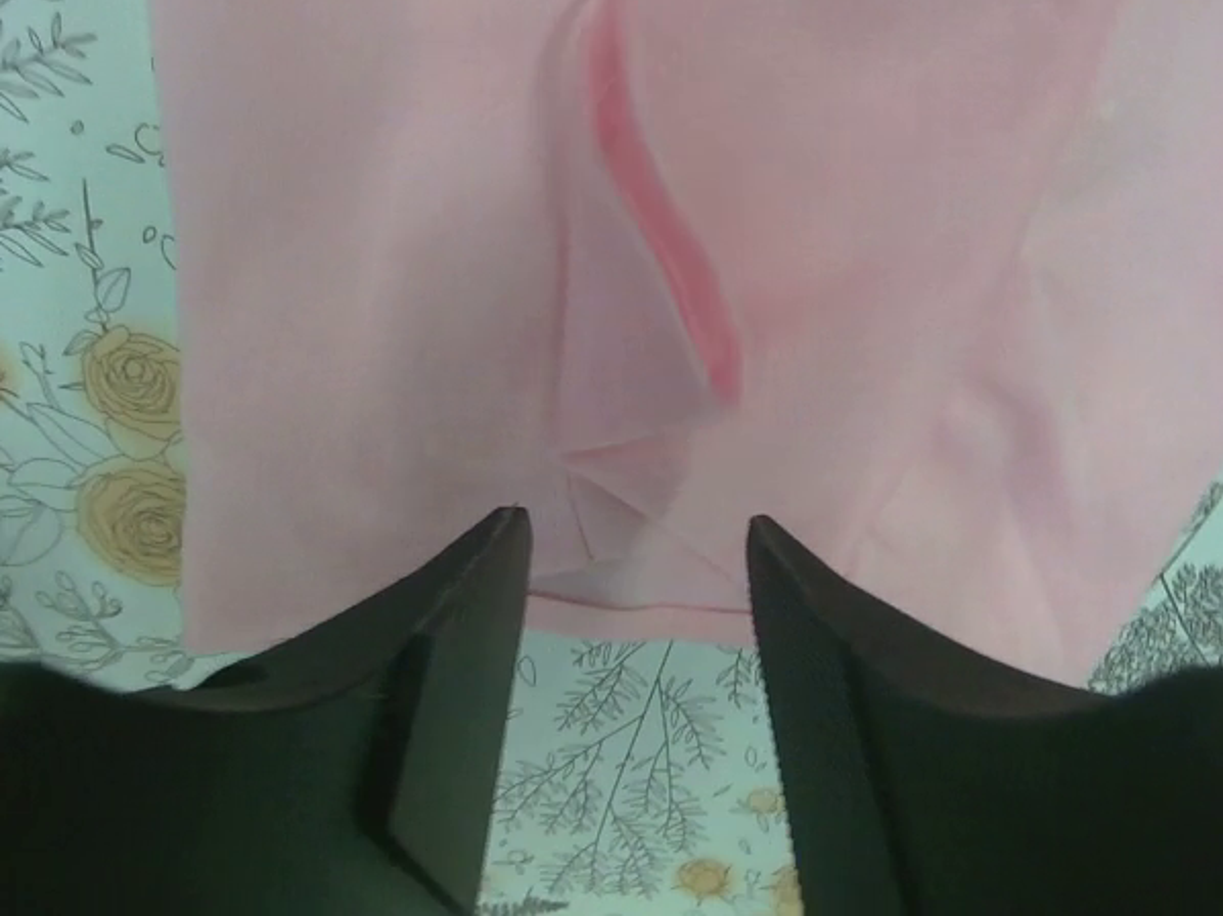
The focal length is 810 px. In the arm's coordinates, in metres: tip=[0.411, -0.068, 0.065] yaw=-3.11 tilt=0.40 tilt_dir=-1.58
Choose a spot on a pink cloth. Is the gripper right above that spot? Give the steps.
Pink cloth: at (888, 242)
Where the gripper would land: (629, 420)
Offset right in the picture ≈ 0.055 m
Offset up in the picture ≈ 0.043 m
Picture right, in the arm's axes = (cos(yaw), sin(yaw)) = (cos(-3.11), sin(-3.11)) = (-1.000, -0.032)
Picture up, in the arm's axes = (-sin(yaw), cos(yaw)) = (0.032, -1.000)
Move = offset right · picture right + offset up · picture up = 0.055 · (-1.000, -0.032) + 0.043 · (0.032, -1.000) = (-0.054, -0.045) m
Goal = tip + move = (0.411, -0.068) + (-0.054, -0.045) = (0.357, -0.113) m
Distance to move = √((-0.054)² + (-0.045)²) = 0.070 m
Lined up (within 0.02 m)? 0.070 ≥ 0.02, so no
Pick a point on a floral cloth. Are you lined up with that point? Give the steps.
Floral cloth: at (639, 802)
Where the gripper would land: (629, 420)
Offset right in the picture ≈ 0.004 m
Offset up in the picture ≈ -0.139 m
Picture right, in the arm's axes = (cos(yaw), sin(yaw)) = (cos(-3.11), sin(-3.11)) = (-1.000, -0.032)
Picture up, in the arm's axes = (-sin(yaw), cos(yaw)) = (0.032, -1.000)
Move = offset right · picture right + offset up · picture up = 0.004 · (-1.000, -0.032) + (-0.139) · (0.032, -1.000) = (-0.008, 0.139) m
Goal = tip + move = (0.411, -0.068) + (-0.008, 0.139) = (0.403, 0.071) m
Distance to move = √((-0.008)² + 0.139²) = 0.139 m
Lined up (within 0.02 m)? 0.139 ≥ 0.02, so no
